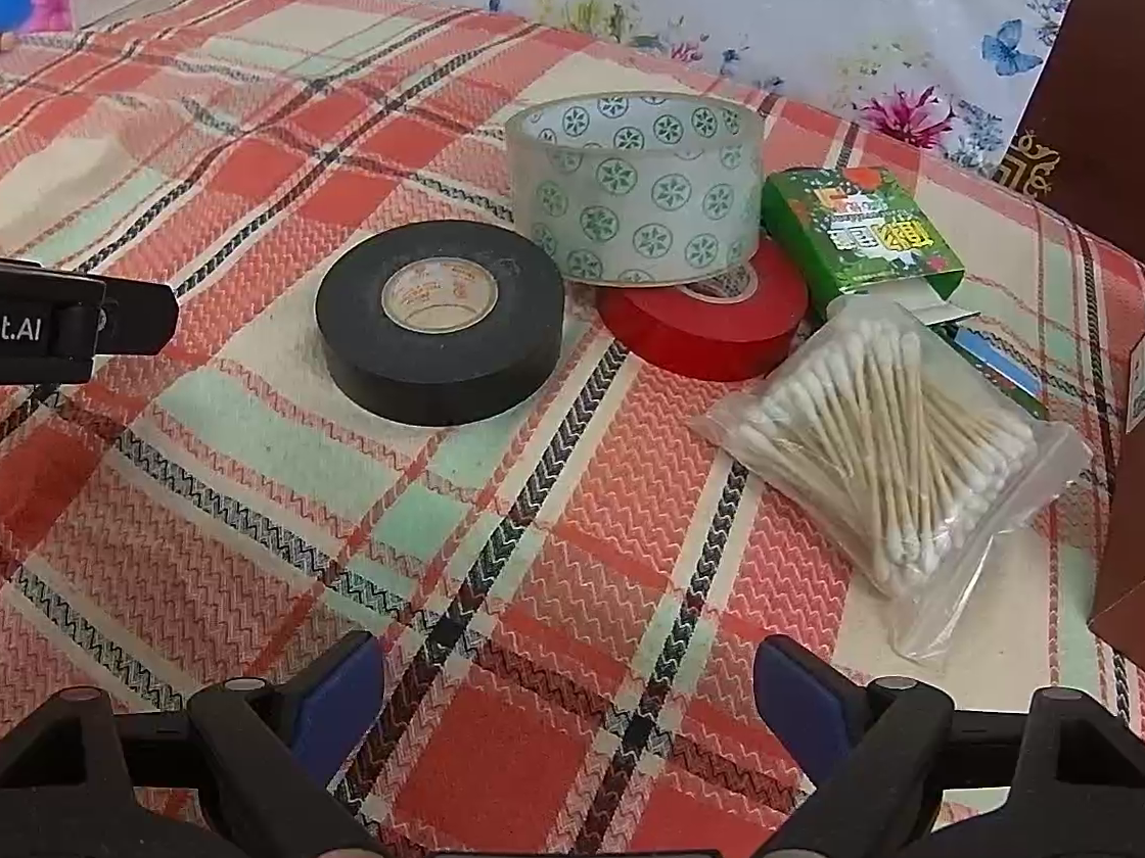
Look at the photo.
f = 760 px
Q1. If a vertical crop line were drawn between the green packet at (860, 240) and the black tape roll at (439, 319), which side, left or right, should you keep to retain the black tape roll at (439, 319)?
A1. left

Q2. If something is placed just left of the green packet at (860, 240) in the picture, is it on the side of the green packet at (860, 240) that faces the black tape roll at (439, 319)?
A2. yes

